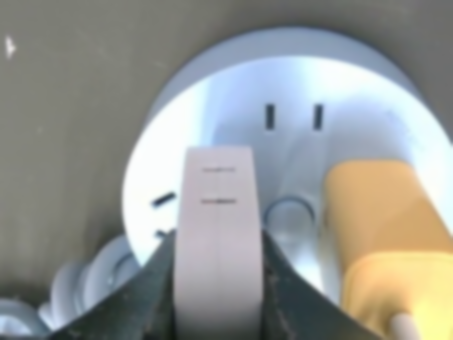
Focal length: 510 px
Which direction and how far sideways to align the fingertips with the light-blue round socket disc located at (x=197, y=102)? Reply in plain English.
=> 0.006 m left or so.
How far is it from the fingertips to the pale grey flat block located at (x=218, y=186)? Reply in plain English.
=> The fingertips are 0.039 m from the pale grey flat block located at (x=218, y=186).
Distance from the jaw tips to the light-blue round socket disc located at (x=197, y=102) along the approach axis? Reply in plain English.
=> I'd say 0.021 m.
